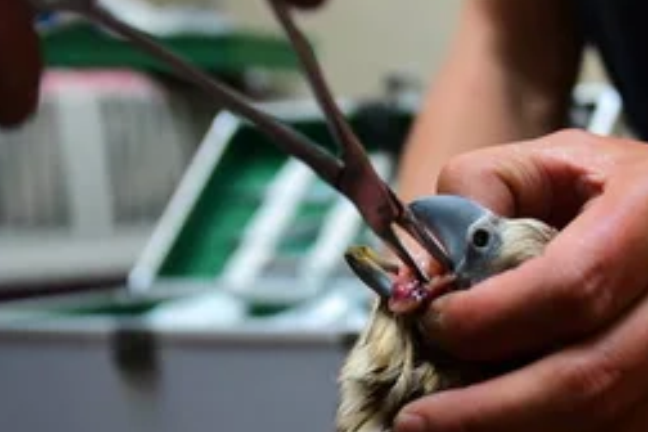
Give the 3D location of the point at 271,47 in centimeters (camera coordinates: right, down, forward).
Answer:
(-4, -14, 137)

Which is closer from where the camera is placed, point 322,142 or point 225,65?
point 322,142

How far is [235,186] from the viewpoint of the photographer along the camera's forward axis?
1.54 meters

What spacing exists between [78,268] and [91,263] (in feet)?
0.05

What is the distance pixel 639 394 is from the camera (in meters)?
0.44

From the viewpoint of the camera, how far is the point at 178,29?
53.5 inches

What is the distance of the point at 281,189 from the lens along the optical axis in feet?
4.92

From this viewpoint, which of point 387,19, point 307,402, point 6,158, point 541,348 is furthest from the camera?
point 387,19

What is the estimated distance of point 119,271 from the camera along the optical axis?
68.4 inches

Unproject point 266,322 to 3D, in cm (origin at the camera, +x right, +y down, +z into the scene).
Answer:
(-4, 8, 113)

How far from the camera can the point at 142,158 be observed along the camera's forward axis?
1.75 m

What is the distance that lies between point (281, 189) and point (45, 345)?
0.36 metres

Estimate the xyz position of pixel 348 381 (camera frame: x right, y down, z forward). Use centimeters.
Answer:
(1, 6, 53)

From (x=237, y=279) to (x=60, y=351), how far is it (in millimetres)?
271

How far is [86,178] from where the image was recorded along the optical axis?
5.68 ft

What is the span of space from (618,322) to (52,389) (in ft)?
2.69

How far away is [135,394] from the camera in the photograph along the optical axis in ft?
3.77

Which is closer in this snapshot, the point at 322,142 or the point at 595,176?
the point at 595,176

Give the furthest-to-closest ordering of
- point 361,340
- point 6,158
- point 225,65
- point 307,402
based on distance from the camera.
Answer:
point 6,158 > point 225,65 > point 307,402 > point 361,340

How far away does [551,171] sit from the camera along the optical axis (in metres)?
0.49

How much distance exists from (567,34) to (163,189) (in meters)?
0.90

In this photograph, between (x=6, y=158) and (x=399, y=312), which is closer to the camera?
(x=399, y=312)

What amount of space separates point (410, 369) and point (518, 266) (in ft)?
0.19
